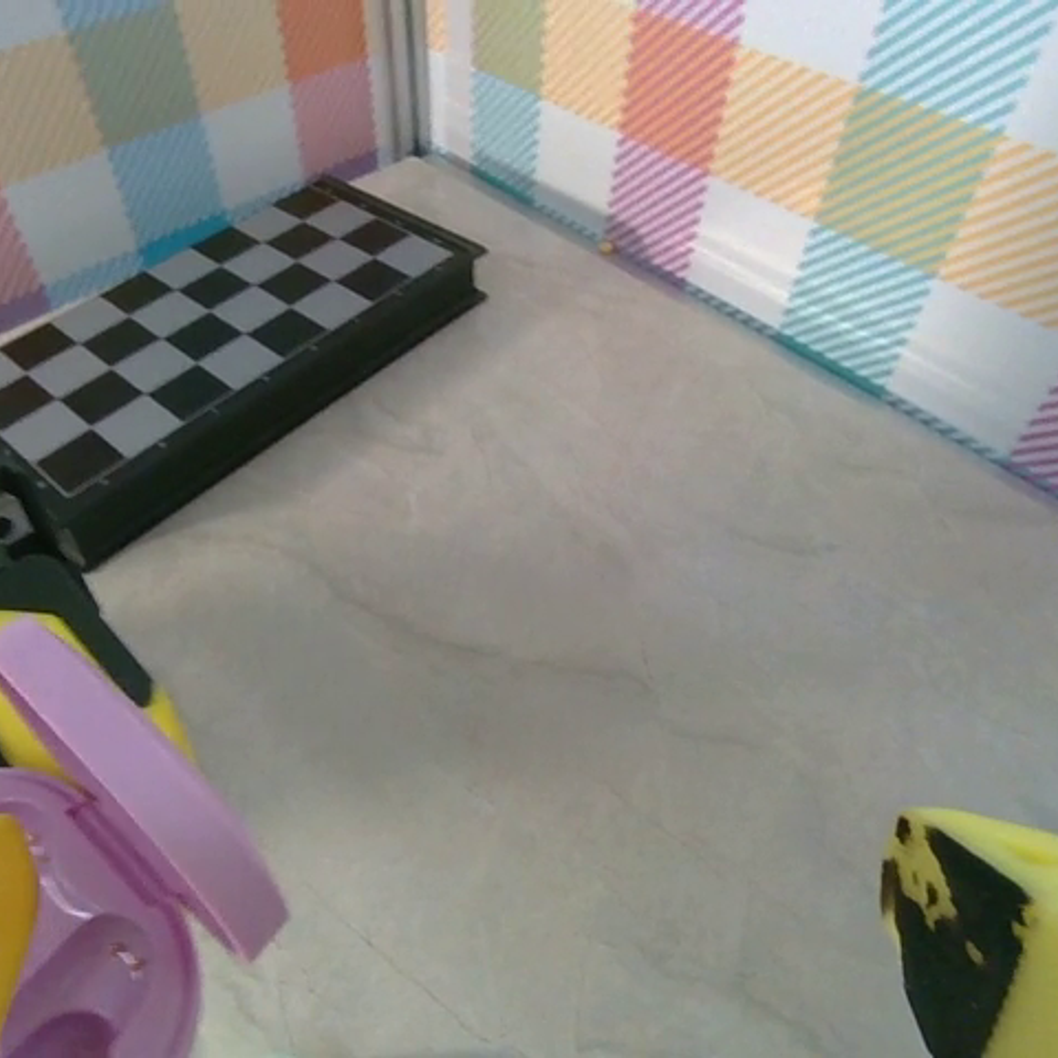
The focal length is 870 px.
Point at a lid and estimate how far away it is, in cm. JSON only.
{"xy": [122, 772], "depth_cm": 10.2}
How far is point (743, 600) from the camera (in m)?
0.47
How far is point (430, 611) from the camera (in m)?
0.48
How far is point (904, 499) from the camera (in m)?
0.52
